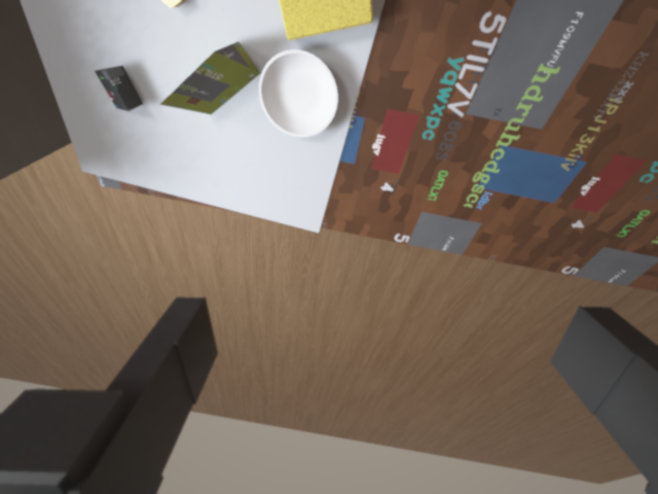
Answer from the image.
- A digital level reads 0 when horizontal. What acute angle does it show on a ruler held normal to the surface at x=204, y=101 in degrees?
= 29
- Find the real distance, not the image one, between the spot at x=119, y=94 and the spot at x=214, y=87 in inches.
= 5.2
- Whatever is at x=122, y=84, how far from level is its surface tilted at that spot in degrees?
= 90
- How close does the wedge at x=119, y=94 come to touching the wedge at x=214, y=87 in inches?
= 3.0
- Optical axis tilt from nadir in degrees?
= 42
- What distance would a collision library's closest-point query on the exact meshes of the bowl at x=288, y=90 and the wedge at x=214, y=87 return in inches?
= 0.6
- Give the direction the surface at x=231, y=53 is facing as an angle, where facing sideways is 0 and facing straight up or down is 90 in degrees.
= 1
